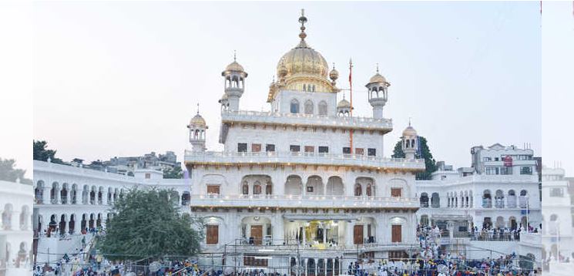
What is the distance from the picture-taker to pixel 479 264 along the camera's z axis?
3559 centimetres

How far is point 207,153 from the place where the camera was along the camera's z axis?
39.0m

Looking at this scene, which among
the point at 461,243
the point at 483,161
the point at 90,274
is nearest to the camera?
the point at 90,274

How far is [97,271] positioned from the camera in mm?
31672

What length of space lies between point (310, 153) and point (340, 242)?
745 centimetres

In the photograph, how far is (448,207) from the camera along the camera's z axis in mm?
64000

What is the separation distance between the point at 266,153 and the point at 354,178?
7.39 metres

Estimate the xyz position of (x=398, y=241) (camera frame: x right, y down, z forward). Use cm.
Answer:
(905, 839, 4134)

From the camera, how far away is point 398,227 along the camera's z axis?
41.6m

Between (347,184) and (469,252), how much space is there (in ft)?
42.0

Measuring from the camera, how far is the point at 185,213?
112 ft

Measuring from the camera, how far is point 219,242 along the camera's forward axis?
127 feet

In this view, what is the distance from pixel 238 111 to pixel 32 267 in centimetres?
1854

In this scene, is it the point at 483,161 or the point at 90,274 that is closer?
the point at 90,274

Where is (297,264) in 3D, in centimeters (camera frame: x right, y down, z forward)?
(70, 816, 3309)

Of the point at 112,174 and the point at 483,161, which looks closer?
the point at 112,174

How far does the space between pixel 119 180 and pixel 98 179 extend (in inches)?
203

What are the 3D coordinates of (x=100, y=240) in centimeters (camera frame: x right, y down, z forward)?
(-1261, 696, 3453)

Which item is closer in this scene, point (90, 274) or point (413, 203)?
point (90, 274)

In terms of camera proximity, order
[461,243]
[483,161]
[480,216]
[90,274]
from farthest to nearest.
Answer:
1. [483,161]
2. [480,216]
3. [461,243]
4. [90,274]

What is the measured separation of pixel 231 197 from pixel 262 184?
3.55m

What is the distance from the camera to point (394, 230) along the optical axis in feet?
136

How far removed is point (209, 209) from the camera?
38.5 m
